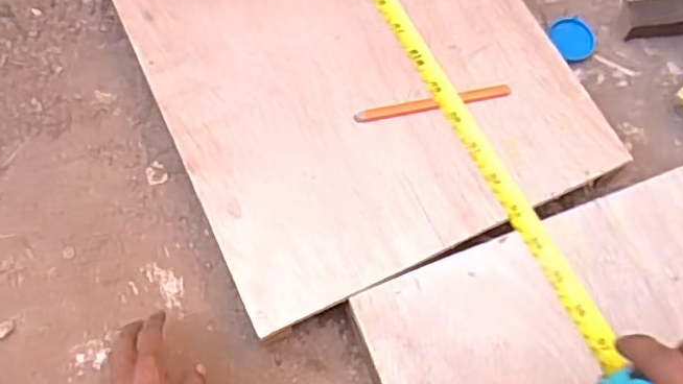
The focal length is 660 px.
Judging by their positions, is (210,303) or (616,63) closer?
(210,303)

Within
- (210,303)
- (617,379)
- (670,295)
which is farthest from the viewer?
(210,303)

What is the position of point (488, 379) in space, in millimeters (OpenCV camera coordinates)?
(132, 168, 589)

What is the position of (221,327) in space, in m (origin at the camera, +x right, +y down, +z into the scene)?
(-0.120, 0.136, 0.662)

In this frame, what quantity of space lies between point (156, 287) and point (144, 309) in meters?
0.024

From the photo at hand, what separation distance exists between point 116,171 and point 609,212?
0.515m

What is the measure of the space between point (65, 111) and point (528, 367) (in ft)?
1.842

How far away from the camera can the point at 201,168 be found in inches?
25.74

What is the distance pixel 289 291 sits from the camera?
23.98 inches

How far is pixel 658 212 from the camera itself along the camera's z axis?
636 millimetres

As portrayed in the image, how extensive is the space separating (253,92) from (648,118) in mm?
441

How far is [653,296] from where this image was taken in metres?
0.608

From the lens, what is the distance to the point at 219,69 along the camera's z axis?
27.43 inches

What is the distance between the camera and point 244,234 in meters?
0.627

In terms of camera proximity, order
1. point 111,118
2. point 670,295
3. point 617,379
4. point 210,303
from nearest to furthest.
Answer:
point 617,379, point 670,295, point 210,303, point 111,118

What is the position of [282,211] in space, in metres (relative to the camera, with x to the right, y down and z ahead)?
(-0.057, 0.019, 0.636)

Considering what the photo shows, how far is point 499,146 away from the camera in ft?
2.151

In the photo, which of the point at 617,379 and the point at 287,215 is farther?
the point at 287,215

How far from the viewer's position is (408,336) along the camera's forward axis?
60.2 centimetres

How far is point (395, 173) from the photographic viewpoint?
0.650 metres

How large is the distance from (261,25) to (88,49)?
21.4 cm

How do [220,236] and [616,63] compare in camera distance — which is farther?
[616,63]

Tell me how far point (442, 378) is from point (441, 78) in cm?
28.0
